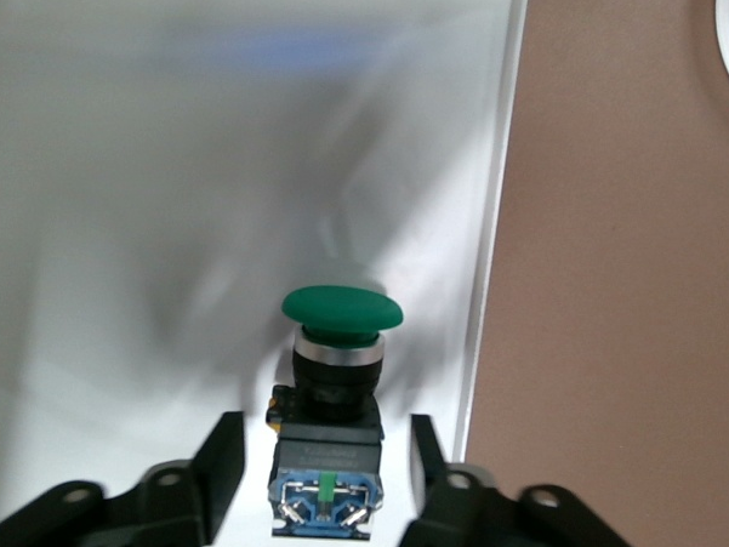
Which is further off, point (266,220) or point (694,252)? point (694,252)
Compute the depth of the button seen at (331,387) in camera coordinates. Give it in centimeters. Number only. 15.4
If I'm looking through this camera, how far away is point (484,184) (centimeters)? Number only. 17.5
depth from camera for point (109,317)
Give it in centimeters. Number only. 16.9
